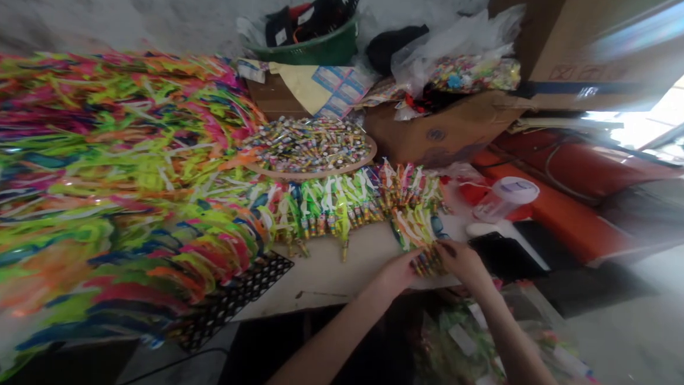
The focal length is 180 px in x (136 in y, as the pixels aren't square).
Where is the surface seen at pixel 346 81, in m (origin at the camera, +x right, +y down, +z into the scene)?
(0.018, -0.473, 0.584)

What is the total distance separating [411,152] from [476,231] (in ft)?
1.109

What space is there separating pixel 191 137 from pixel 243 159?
0.286 m

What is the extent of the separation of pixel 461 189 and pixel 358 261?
1.386ft

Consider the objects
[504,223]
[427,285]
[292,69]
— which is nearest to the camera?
[427,285]

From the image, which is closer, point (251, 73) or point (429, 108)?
point (429, 108)

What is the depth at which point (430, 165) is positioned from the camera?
1.929ft

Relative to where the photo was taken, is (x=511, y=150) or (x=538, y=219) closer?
(x=538, y=219)

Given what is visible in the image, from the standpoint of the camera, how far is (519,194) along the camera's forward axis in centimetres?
31.5

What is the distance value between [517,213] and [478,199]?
13.8 cm

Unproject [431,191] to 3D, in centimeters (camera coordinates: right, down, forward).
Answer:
(27.7, -0.3, 52.5)

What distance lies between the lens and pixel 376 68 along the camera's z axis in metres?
0.567

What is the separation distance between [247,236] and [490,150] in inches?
37.00

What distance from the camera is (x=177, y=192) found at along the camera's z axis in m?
0.616

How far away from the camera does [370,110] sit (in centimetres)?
65.4

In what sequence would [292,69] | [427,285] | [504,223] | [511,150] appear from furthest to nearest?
[511,150], [292,69], [504,223], [427,285]

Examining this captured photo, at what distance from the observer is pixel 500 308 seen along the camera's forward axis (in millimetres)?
243

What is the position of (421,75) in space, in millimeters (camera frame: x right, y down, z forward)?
(196, -386, 411)

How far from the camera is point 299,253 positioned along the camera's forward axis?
1.439 ft

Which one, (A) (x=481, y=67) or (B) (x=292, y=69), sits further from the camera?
(B) (x=292, y=69)

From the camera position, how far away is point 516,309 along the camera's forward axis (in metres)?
0.567

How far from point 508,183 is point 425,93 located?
389 millimetres

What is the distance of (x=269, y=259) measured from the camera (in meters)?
0.425
